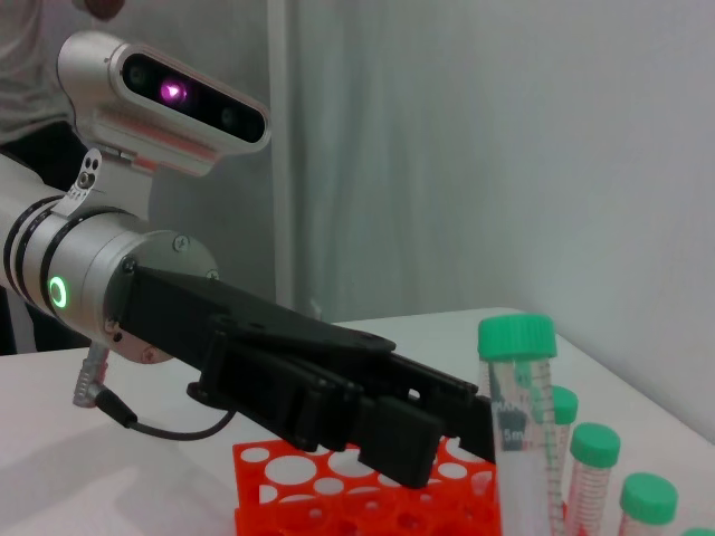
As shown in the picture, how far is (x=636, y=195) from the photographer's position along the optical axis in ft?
1.898

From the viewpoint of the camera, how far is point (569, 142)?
65.5 cm

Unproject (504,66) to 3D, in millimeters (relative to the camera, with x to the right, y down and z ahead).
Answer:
(153, -223, 747)

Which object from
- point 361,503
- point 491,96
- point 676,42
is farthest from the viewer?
point 491,96

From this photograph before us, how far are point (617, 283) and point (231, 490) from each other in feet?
1.252

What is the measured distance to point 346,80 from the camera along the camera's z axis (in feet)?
3.976

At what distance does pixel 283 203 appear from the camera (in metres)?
1.599

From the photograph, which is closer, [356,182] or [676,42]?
[676,42]

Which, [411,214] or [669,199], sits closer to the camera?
[669,199]

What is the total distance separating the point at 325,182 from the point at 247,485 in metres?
1.037

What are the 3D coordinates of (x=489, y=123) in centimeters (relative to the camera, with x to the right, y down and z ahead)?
(14.4, -16.9, 78.3)

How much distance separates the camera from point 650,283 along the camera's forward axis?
0.570 meters

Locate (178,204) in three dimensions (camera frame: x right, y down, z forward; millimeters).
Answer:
(-424, -147, 1541)

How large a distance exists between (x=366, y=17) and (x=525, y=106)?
0.476m

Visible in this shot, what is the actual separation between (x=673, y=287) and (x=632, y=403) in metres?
0.099

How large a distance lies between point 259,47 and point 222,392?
55.73 inches

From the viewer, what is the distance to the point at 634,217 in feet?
1.909

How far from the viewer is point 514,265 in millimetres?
760

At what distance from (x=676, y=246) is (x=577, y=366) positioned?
0.135 m

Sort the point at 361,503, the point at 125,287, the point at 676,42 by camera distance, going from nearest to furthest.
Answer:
1. the point at 125,287
2. the point at 361,503
3. the point at 676,42

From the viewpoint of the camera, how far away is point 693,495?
1.444 feet

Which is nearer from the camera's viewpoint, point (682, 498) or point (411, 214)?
point (682, 498)

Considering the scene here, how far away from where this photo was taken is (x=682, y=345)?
0.543 m
